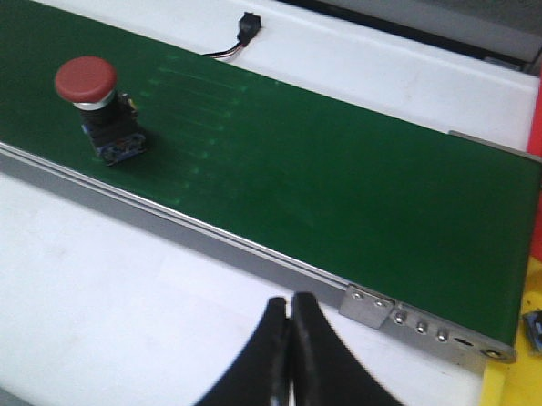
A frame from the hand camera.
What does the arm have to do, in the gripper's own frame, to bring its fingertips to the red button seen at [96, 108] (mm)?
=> It's 133 millimeters left, 27 millimeters up and 206 millimeters forward.
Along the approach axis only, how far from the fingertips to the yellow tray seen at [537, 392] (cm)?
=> 16.7 centimeters or so.
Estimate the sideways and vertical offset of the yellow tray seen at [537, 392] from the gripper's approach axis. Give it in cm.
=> Shift 17.9 centimeters right and 17.3 centimeters down.
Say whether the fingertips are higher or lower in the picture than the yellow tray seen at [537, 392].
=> The fingertips are higher in the picture.
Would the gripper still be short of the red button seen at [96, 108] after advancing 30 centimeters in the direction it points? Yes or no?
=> No
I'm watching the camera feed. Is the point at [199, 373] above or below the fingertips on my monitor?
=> The point at [199, 373] appears below the fingertips in the picture.
